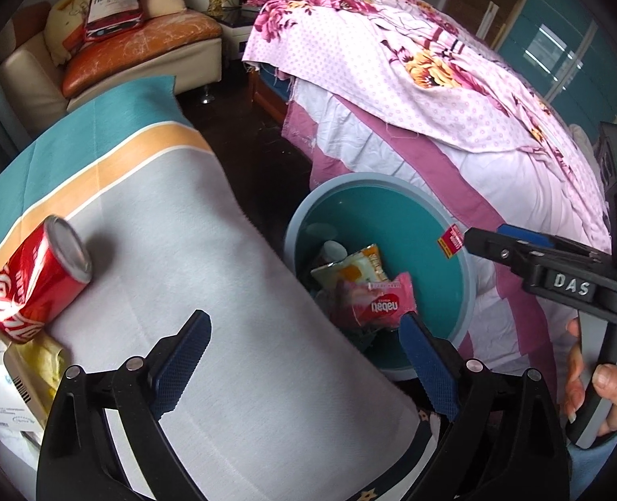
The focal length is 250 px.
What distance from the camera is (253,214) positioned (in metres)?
0.788

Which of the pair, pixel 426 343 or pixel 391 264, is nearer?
pixel 426 343

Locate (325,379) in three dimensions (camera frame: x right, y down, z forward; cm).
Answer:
(1.1, 8.0, 13.8)

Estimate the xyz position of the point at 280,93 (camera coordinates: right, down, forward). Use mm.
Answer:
(-71, -401, 535)

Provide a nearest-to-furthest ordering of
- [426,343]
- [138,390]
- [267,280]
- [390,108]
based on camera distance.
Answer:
1. [138,390]
2. [426,343]
3. [267,280]
4. [390,108]

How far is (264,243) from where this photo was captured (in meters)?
0.187

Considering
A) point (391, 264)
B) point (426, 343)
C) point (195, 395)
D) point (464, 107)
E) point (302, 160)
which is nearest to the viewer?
point (426, 343)

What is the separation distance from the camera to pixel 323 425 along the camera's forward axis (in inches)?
4.91

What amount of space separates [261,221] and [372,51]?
1.975ft

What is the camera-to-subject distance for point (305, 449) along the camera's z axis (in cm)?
11.6

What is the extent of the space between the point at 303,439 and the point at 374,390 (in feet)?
0.200

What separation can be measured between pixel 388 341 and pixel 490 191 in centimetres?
26.4

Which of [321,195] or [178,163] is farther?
[321,195]

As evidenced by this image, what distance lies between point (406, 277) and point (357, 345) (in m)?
0.128

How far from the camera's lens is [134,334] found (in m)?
0.123

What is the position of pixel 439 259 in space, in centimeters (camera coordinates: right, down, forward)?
(18.4, 1.3, 31.1)

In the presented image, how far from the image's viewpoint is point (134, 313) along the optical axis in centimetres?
12.8

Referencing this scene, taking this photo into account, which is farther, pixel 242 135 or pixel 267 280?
pixel 242 135

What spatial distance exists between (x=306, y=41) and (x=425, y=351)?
50.7 cm

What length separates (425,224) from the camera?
0.311 meters

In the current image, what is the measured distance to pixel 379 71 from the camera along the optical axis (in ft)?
0.942

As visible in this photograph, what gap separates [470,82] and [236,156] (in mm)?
819

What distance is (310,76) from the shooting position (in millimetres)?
382
